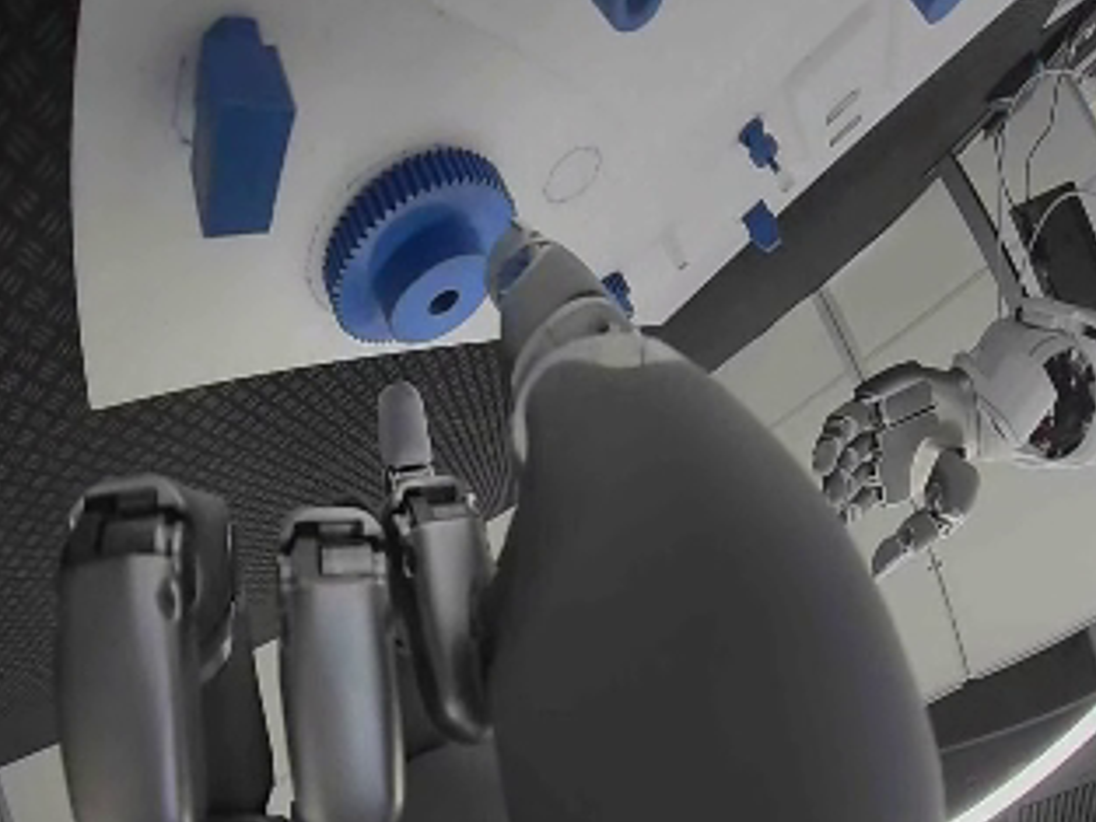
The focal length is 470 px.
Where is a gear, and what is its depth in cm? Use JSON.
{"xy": [421, 246], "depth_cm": 11.7}
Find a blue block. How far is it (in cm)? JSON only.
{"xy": [239, 127], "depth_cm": 5.3}
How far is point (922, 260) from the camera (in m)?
1.055
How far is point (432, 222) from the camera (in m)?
0.118
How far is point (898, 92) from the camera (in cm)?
22.1
